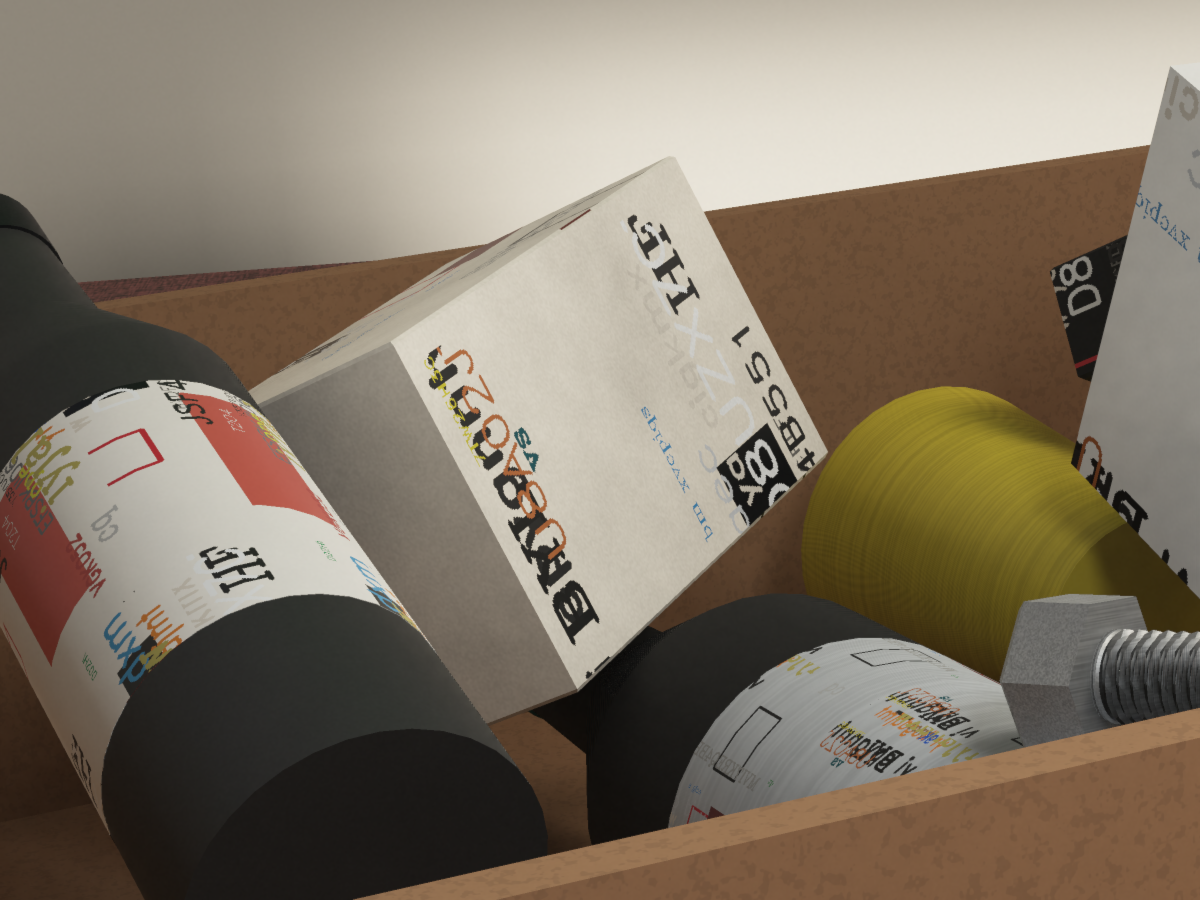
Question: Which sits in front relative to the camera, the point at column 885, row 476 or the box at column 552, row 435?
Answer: The box at column 552, row 435.

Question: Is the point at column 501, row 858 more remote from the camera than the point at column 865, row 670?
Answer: No.

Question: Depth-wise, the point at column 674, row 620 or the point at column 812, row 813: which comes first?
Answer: The point at column 812, row 813.

